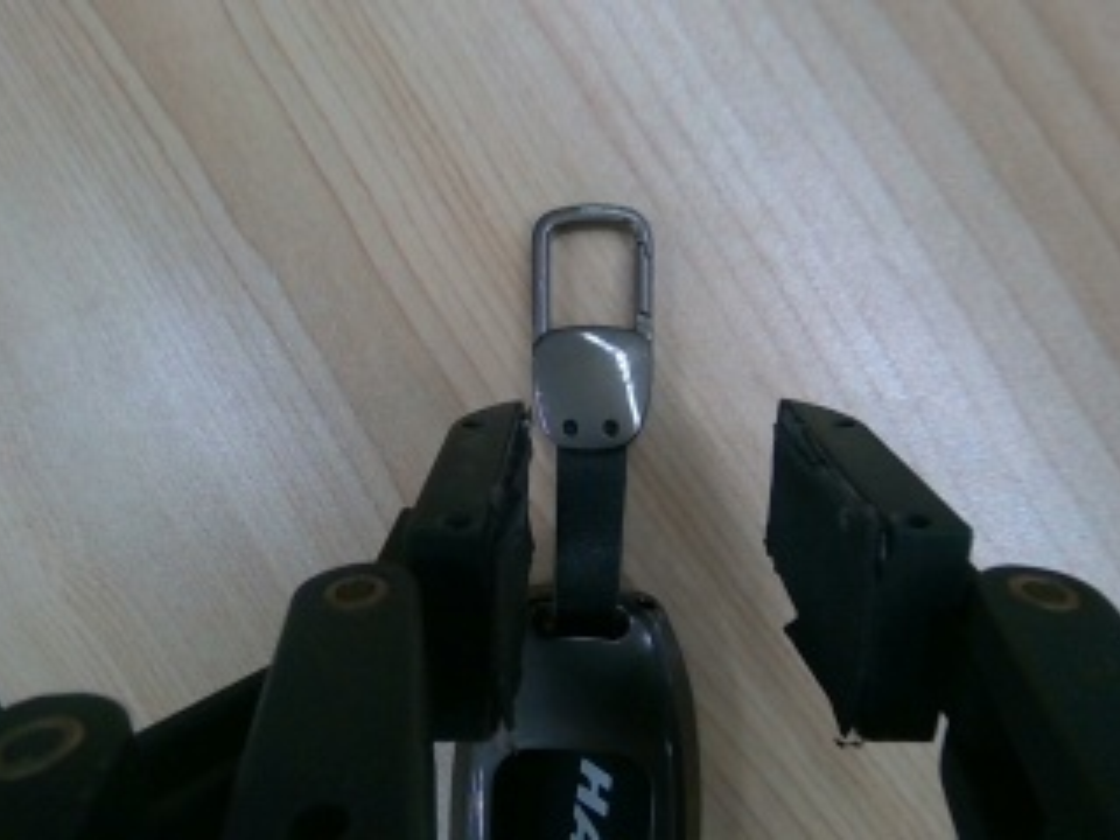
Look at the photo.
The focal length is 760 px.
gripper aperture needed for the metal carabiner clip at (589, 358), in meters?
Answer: 0.021
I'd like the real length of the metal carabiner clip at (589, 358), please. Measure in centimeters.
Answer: 4.3
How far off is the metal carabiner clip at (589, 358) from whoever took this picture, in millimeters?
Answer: 130
